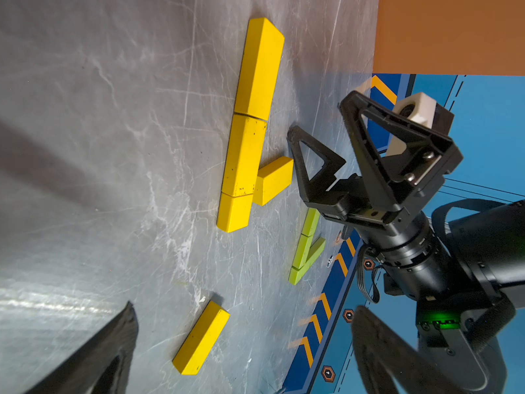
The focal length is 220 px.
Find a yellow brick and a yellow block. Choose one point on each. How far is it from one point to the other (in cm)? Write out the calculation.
Yellow brick: at (235, 207), depth ≈ 18.6 cm
Yellow block: at (191, 356), depth ≈ 20.2 cm
Gap in the image plane ≈ 13.5 cm
Depth gap = 20.2 - 18.6 = 1.6 cm
Straight-line distance = √(gap in the image plane² + depth gap²) = √(13.5² + 1.6²) = 13.6 cm
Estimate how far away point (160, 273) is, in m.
0.161
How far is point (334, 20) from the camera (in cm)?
26.0
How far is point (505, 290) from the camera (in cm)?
18.0
